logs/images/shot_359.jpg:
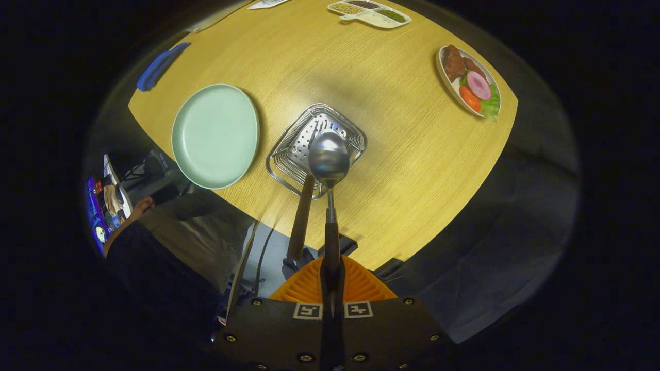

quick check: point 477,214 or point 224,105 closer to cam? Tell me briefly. Closer: point 224,105
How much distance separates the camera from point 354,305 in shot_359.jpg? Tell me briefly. 6.5 cm from the camera.
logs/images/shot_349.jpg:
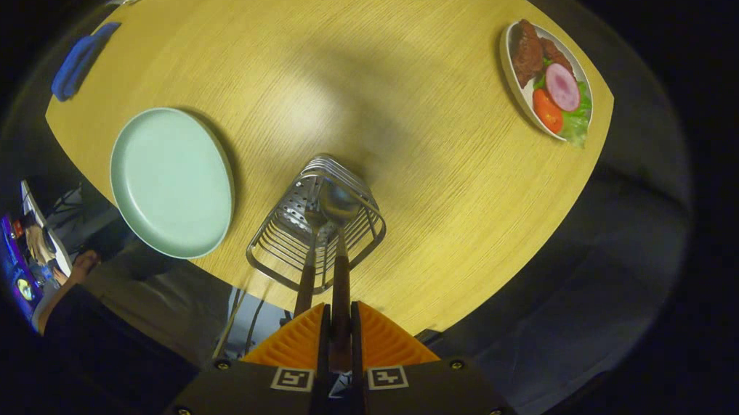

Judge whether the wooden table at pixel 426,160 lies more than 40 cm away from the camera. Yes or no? no
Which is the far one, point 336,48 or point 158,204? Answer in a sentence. The more distant is point 158,204.
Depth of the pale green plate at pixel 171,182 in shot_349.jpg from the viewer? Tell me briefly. Close to 22.0 cm.
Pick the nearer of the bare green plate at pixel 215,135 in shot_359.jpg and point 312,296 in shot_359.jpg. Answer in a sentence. The nearer one is point 312,296 in shot_359.jpg.
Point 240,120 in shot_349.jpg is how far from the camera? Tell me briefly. Estimated at 21.4 cm.
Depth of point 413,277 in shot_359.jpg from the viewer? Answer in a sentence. The camera is 46.0 cm from point 413,277 in shot_359.jpg.
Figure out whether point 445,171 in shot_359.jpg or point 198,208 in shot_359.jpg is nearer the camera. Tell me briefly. point 445,171 in shot_359.jpg
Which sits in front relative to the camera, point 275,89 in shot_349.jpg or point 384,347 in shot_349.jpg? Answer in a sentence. Point 384,347 in shot_349.jpg is closer to the camera.
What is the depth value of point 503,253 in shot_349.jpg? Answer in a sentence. I'd say 32.3 cm.
